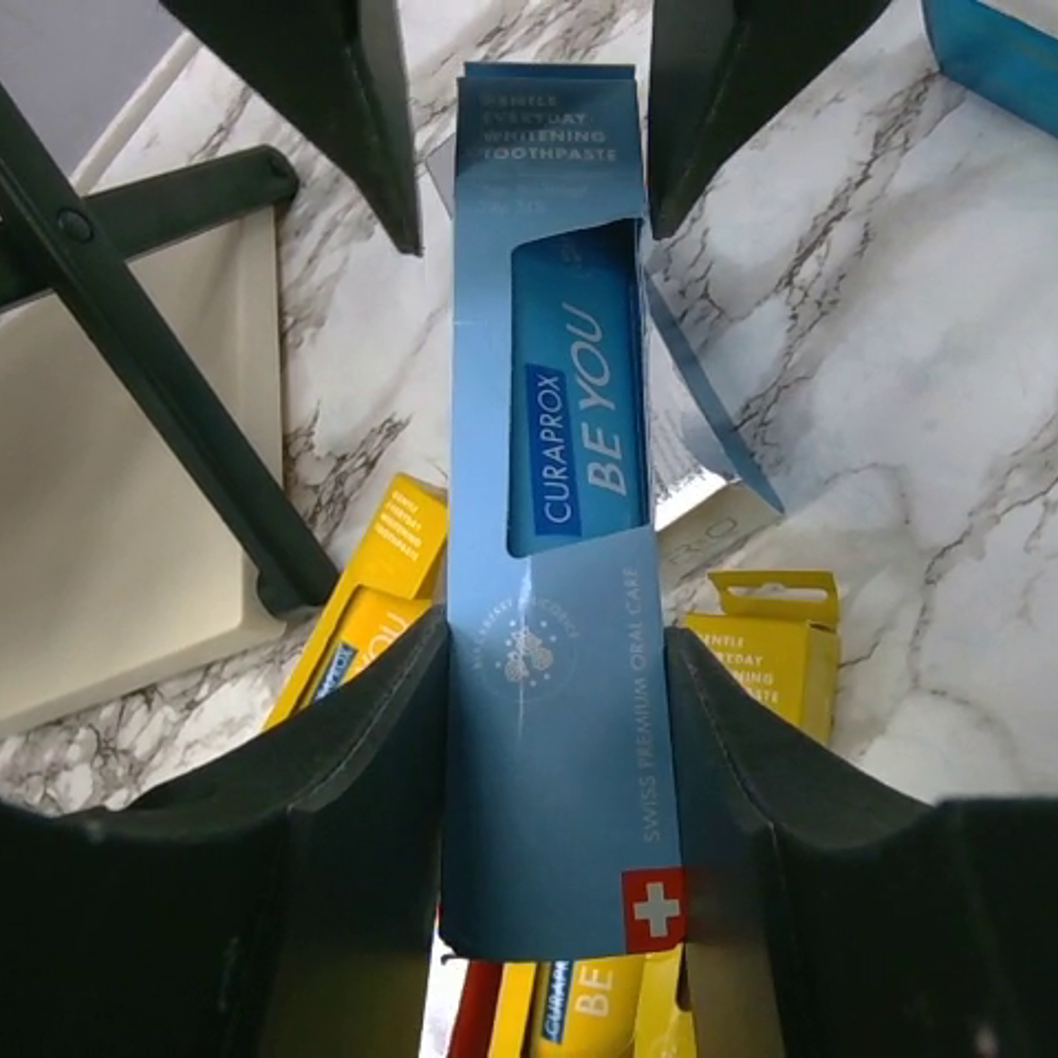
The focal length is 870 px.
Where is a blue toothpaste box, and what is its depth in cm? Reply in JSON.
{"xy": [563, 869], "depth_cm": 12.0}
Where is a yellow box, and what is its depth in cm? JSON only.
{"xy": [779, 640], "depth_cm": 22.8}
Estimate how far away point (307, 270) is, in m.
0.41
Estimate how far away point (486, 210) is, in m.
0.15
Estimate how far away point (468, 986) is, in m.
0.25
